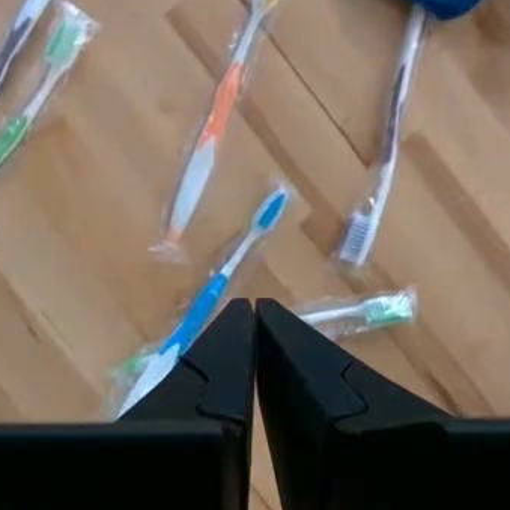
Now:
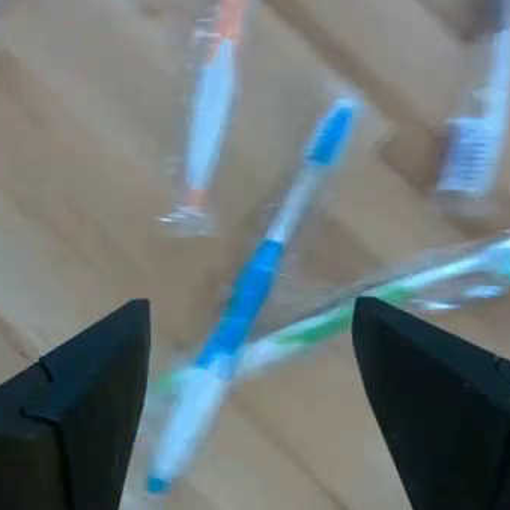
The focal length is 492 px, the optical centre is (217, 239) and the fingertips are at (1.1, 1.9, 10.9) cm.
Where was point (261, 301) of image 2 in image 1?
[208, 314]
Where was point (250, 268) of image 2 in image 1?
[204, 290]
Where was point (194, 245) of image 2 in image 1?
[170, 269]
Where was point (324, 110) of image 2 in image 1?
[269, 193]
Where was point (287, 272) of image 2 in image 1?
[229, 296]
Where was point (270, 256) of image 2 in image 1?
[218, 284]
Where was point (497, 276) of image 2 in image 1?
[368, 320]
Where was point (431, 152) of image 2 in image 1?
[336, 232]
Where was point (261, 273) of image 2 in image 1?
[210, 294]
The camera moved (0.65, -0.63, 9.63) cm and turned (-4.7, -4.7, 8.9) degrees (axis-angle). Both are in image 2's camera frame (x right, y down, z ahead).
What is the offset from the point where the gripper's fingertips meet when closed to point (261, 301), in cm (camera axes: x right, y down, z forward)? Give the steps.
Match in image 1: (208, 314)
Lens distortion: small
With the camera's turn undone = (208, 314) rotated by (4.7, 4.7, -8.9) degrees = (257, 271)
Disparity in y = 271 - 301 = -30 px
Pixels from centre = 271 - 239 = 32 px
Depth = (focal length * move down - pixels from centre * move ahead) / disparity = (492 * (-0.63) - 32 * 9.63) / (-30) = (-309.96 - 308.16) / (-30) = -618.12 / (-30) = 20.6 cm
Right of the camera = (x - centre x) * depth / focal length = (261 - 217) * 20.6 / 492 = 1.8 cm
Down from the camera = (y - centre y) * depth / focal length = (301 - 239) * 20.6 / 492 = 2.6 cm
Offset = (right, down, depth) - fingertips = (1.8, 2.6, 20.6) - (1.1, 1.9, 10.9) = (0.7, 0.7, 9.7) cm
Would closing now pinch that exact spot? no
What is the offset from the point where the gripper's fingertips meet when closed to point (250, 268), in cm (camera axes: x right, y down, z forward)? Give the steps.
Match in image 1: (204, 290)
Lens distortion: small
With the camera's turn undone = (204, 290) rotated by (4.7, 4.7, -8.9) degrees = (249, 248)
Disparity in y = 248 - 268 = -20 px
Pixels from centre = 248 - 239 = 9 px
Depth = (focal length * move down - pixels from centre * move ahead) / disparity = (492 * (-0.63) - 9 * 9.63) / (-20) = (-309.96 - 86.67) / (-20) = -396.63 / (-20) = 19.8 cm
Right of the camera = (x - centre x) * depth / focal length = (250 - 217) * 19.8 / 492 = 1.3 cm
Down from the camera = (y - centre y) * depth / focal length = (268 - 239) * 19.8 / 492 = 1.2 cm
Offset = (right, down, depth) - fingertips = (1.3, 1.2, 19.8) - (1.1, 1.9, 10.9) = (0.2, -0.7, 8.9) cm
Would closing now pinch that exact spot? no
